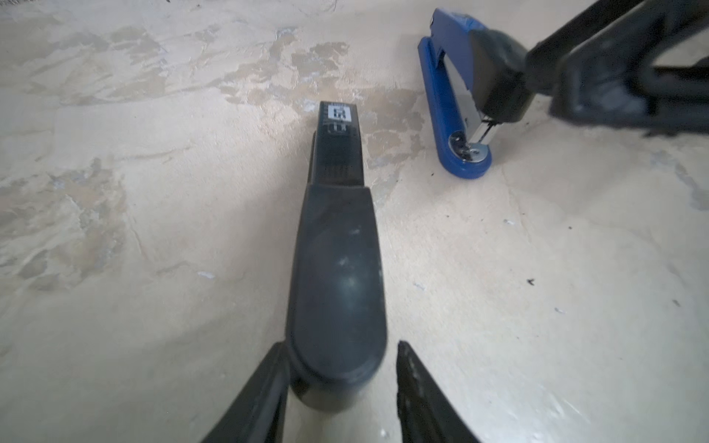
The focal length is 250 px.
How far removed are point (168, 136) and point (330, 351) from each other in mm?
185

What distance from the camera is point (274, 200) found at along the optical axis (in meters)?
0.159

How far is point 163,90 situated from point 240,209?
0.126m

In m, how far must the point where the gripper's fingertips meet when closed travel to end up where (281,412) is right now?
0.025

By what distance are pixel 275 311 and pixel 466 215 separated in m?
0.131

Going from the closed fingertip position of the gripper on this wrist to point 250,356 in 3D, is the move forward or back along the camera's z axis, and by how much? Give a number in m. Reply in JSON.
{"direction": "forward", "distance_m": 0.026}

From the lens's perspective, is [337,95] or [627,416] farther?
[337,95]

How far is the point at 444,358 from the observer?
0.411 ft

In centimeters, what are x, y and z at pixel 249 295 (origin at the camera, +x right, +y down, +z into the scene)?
(-4.8, 4.1, 13.2)

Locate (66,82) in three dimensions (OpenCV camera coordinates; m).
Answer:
(-0.216, -0.097, 0.195)

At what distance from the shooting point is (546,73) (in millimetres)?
111

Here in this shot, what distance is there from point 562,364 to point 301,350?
14.7 centimetres

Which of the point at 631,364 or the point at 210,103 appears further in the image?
the point at 210,103

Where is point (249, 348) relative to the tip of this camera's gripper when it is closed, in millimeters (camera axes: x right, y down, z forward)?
(-43, 11, 27)

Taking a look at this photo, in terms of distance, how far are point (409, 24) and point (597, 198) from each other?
22.8 centimetres

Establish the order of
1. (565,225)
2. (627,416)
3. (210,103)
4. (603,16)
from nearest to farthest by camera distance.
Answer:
(603,16) < (627,416) < (565,225) < (210,103)

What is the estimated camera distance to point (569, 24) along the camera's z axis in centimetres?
10.2

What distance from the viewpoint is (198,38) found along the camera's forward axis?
0.231m

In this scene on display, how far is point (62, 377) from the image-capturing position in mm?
112

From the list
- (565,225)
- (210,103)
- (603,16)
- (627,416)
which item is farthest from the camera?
(210,103)

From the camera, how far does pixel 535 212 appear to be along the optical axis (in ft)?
0.554

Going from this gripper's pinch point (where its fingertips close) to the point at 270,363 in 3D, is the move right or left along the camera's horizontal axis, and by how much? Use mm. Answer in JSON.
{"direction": "left", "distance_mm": 22}

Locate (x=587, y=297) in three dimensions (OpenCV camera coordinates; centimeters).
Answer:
(14.5, 4.6, 14.5)

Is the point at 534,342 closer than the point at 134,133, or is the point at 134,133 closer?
the point at 534,342

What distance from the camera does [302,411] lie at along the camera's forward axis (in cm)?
11.2

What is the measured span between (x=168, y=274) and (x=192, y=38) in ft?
0.694

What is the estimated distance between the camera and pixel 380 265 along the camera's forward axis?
75 millimetres
